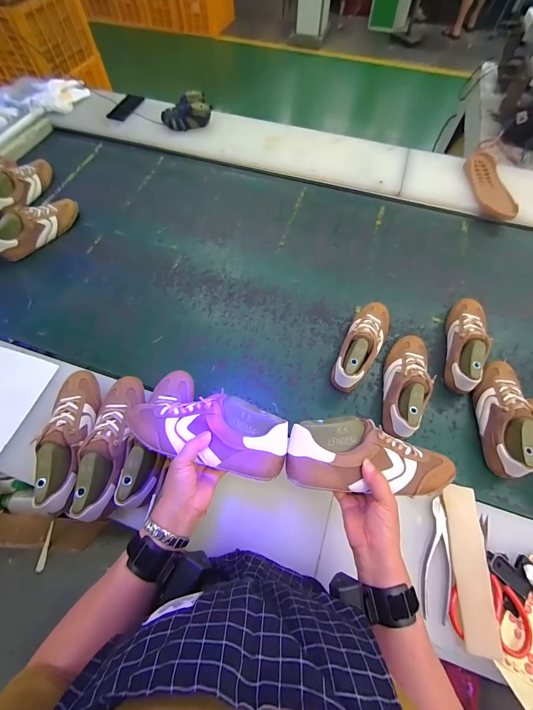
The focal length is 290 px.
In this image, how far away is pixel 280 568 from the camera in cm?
43.3

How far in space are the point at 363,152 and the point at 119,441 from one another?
1.15m

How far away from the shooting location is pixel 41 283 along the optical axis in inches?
32.57

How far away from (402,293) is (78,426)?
82.8cm

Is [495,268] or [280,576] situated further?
[495,268]

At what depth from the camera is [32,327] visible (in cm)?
76.3

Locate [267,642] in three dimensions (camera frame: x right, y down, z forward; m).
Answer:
(0.001, 0.222, 0.226)

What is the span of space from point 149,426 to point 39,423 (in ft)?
1.21

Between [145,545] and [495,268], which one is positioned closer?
[145,545]

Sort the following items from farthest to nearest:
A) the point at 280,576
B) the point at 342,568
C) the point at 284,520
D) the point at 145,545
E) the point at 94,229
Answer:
the point at 94,229 > the point at 284,520 > the point at 342,568 > the point at 280,576 > the point at 145,545

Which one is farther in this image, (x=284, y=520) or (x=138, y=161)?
(x=138, y=161)

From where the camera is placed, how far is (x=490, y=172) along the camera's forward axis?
37.44 inches

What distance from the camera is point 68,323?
0.77 m

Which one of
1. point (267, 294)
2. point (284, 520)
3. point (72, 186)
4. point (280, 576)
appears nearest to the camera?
point (280, 576)

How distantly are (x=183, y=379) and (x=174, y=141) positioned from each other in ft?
3.22

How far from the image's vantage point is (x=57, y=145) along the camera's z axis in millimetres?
1111

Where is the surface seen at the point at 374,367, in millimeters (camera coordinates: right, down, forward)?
(269, 32, 734)

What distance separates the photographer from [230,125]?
1.09 metres

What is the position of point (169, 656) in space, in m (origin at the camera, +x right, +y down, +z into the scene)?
(-0.068, 0.211, 0.205)

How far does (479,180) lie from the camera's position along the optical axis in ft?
3.14

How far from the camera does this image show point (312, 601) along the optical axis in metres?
0.30

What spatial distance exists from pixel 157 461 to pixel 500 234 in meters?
1.16

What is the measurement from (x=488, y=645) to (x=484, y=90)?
79.97 inches
